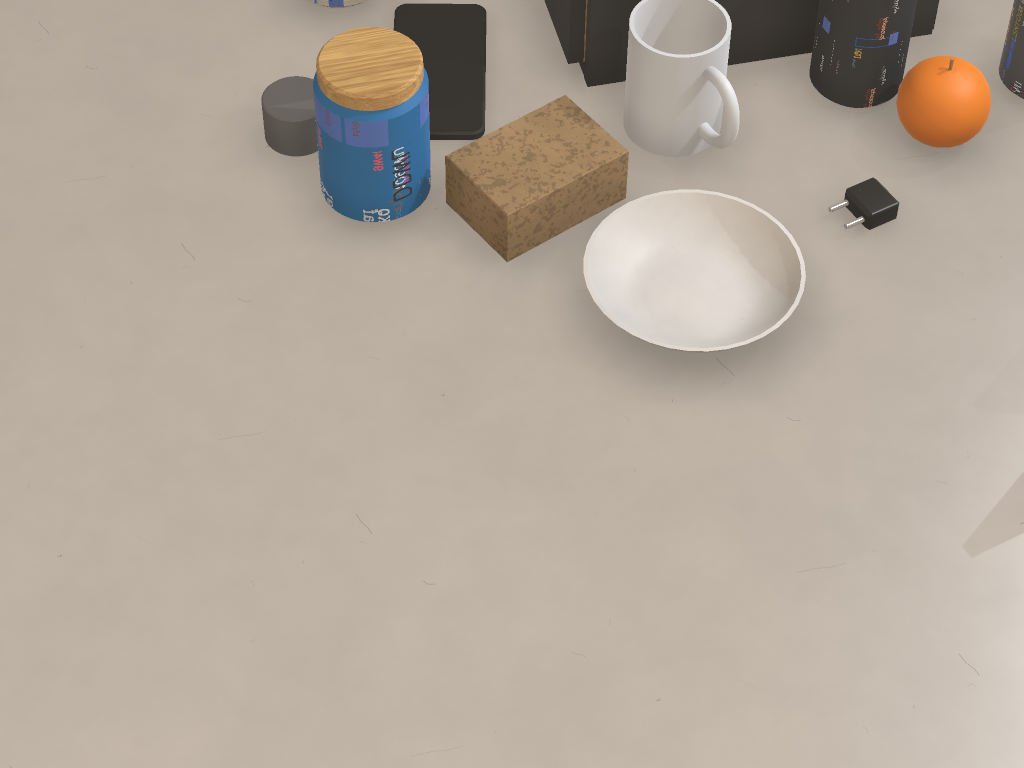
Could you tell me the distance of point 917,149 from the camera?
5.428ft

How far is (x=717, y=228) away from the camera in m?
1.582

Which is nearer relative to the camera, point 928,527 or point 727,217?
point 928,527

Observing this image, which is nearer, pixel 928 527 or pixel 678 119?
pixel 928 527

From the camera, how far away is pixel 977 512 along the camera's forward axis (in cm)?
143.9

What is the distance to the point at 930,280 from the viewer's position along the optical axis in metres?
1.570

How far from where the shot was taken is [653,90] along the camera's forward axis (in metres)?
1.605

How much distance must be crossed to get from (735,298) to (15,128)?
1.787 feet

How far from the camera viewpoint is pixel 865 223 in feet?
5.237

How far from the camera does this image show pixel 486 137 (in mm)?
1590

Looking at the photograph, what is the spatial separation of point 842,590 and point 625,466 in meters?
0.163

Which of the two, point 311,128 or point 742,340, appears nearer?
point 742,340

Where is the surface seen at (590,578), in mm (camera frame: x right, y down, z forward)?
(49, 121, 1404)

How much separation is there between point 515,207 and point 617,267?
3.24 inches

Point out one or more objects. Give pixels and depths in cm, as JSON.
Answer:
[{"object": "cylinder", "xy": [290, 116], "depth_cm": 161.9}, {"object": "bowl", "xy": [694, 270], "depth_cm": 156.9}]

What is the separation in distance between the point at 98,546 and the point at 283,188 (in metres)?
0.332

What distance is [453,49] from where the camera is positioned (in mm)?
1709

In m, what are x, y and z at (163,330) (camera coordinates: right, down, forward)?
(-0.236, -0.036, 1.534)
